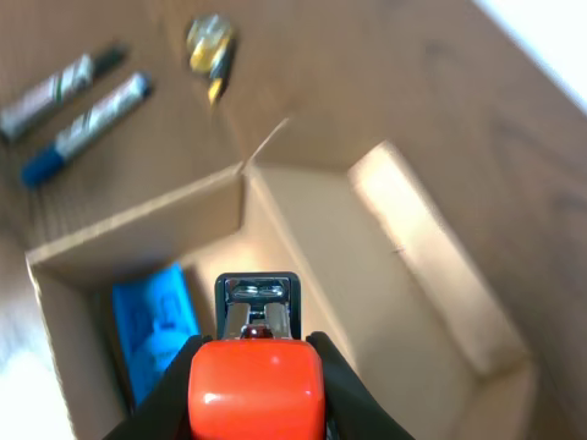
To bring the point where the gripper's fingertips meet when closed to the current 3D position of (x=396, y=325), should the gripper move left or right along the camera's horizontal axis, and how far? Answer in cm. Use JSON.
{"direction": "right", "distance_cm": 7.5}

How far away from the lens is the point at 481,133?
396 mm

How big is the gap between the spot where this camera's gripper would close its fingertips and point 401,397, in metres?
0.17

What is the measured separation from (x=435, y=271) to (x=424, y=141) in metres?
0.14

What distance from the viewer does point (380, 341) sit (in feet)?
0.81

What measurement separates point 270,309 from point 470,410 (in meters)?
0.25

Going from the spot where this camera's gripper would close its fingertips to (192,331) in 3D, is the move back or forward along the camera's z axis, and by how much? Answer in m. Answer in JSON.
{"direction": "forward", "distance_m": 0.176}

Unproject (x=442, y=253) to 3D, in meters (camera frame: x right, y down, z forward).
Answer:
(0.109, 0.025, 0.301)

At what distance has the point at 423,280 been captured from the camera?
329 millimetres

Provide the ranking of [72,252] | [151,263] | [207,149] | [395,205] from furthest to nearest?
[207,149], [395,205], [151,263], [72,252]

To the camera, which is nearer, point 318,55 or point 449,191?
point 449,191

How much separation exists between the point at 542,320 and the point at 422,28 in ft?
1.03

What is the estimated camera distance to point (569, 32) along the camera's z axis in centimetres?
41.4

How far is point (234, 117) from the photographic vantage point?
36.8cm

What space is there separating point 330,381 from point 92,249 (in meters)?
0.20

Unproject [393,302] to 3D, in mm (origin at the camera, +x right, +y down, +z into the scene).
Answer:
(69, 58, 283)

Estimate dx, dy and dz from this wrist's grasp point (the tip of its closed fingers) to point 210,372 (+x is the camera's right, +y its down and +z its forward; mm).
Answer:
(-7, -8, -28)

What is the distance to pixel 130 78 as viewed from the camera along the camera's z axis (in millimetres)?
370

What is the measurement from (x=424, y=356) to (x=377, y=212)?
12.3 centimetres

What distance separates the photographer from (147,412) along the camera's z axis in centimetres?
5.9

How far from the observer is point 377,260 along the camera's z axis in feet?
0.99

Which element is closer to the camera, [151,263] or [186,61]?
[151,263]

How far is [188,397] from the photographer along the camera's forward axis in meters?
0.07

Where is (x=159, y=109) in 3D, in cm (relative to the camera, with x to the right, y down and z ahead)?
(-12.5, -10.3, 36.2)

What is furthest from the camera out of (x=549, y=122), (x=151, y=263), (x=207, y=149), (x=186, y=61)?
(x=549, y=122)

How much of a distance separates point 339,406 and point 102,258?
0.22m

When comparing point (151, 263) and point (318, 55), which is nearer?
point (151, 263)
